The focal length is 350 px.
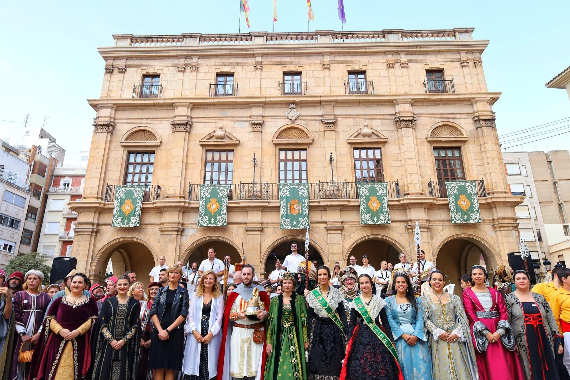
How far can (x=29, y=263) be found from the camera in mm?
24594

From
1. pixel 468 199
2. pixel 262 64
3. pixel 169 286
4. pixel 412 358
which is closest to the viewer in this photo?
pixel 412 358

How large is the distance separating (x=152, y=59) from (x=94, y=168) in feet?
19.4

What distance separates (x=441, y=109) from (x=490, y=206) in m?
4.71

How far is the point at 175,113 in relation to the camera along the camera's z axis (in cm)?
1584

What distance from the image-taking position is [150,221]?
14531mm

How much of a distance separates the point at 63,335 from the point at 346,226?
433 inches

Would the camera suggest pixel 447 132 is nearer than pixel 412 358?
No

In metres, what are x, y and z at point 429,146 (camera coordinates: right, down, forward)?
(6.29, -1.87, 15.41)

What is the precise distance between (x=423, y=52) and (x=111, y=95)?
14.7m

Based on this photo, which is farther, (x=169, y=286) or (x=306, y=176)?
(x=306, y=176)

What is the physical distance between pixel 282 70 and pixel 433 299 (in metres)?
14.0

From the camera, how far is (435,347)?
4.59 meters

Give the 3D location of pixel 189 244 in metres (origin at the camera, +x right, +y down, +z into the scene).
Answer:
(-3.81, 2.17, 14.12)

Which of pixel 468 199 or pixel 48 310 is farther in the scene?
pixel 468 199

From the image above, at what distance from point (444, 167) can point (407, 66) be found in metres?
5.04

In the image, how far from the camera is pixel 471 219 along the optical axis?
1391 centimetres

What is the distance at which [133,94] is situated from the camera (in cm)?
1641

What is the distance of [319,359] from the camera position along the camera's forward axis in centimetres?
465

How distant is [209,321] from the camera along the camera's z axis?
520cm

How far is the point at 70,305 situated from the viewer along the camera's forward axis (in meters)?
4.87

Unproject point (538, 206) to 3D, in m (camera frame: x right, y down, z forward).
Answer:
(24.27, 1.58, 33.88)

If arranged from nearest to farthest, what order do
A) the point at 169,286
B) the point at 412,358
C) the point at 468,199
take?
1. the point at 412,358
2. the point at 169,286
3. the point at 468,199
